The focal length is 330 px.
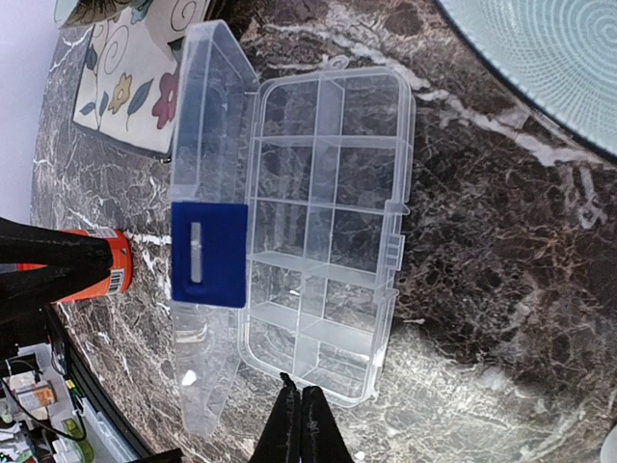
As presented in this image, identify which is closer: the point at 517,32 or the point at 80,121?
the point at 517,32

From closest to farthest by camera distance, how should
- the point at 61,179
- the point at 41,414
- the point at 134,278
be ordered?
the point at 134,278 → the point at 61,179 → the point at 41,414

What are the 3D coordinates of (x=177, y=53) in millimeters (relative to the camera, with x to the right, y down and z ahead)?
(-76, -111, 176)

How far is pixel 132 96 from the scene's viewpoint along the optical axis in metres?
0.207

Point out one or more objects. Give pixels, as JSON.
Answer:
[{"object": "lid", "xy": [208, 174]}]

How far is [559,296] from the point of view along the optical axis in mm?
88

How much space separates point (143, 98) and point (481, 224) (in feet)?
0.705

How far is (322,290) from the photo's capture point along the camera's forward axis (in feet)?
0.461

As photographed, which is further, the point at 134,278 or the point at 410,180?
the point at 134,278

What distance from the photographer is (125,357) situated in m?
0.258

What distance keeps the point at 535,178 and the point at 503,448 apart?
0.107 m

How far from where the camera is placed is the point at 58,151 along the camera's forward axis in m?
0.348

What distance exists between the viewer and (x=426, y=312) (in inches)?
4.58

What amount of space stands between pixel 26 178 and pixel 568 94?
719mm

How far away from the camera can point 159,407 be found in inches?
9.19

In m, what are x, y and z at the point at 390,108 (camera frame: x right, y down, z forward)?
(0.036, -0.048, 0.119)

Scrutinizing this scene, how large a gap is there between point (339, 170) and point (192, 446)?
0.232 metres

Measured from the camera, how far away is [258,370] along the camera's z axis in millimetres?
165
